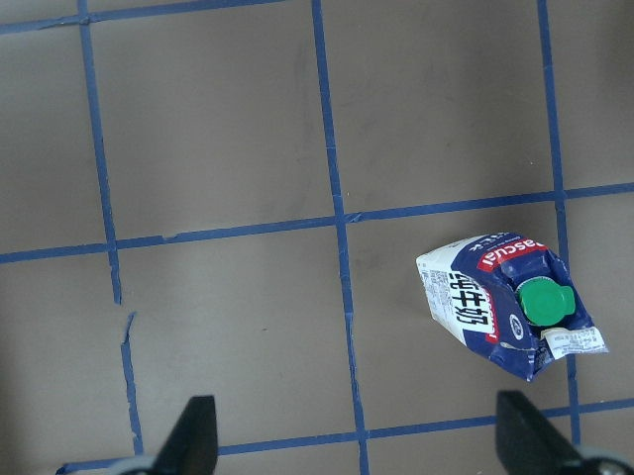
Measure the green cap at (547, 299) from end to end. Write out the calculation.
True span ≈ 3.5 cm
Edge pixels: (523, 310), (572, 289)
Span in the image = sqrt((572 - 523)^2 + (310 - 289)^2) = 53 px
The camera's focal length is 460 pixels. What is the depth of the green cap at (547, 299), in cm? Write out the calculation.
Distance = focal length * true span / span in the image = 460 * 3.5 / 53 = 30.4 cm
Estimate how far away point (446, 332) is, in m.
0.493
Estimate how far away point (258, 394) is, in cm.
49.4
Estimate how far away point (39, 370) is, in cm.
48.8
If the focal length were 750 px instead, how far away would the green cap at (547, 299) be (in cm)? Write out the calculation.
Distance = focal length * true span / span in the image = 750 * 3.5 / 53 = 49.5 cm
